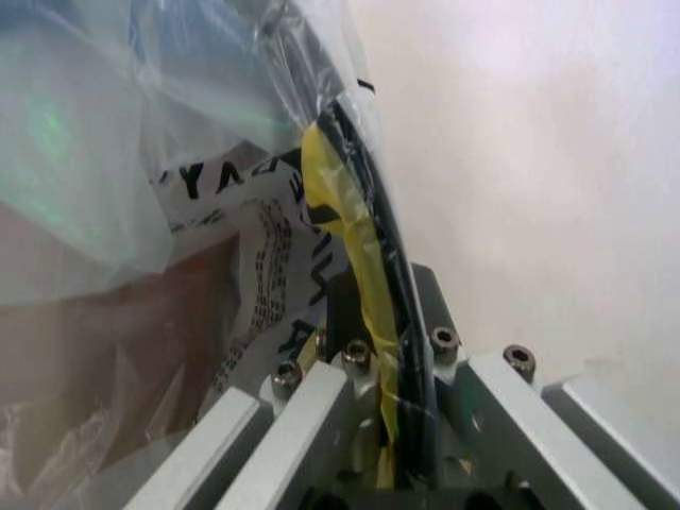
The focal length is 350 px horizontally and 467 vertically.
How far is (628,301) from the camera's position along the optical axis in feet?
1.157

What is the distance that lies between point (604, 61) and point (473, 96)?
11.3 cm

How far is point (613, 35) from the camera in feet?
0.977

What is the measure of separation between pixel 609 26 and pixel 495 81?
0.310ft

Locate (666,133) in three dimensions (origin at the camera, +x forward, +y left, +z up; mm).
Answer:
(299, -291, 82)

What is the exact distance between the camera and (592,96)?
317 mm

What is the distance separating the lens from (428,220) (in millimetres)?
438

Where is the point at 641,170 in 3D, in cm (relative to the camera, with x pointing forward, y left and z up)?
(31.6, -28.4, 6.1)

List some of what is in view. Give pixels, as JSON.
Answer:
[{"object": "bag", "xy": [330, 214]}]

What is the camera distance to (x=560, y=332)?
1.302 feet

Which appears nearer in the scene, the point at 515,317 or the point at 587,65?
the point at 587,65

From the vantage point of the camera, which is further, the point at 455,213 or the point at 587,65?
the point at 455,213

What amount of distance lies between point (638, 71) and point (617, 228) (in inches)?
4.34

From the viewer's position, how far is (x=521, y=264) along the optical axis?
396 mm

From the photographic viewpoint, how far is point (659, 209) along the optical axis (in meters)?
0.318

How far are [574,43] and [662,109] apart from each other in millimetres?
85

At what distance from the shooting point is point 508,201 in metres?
0.383
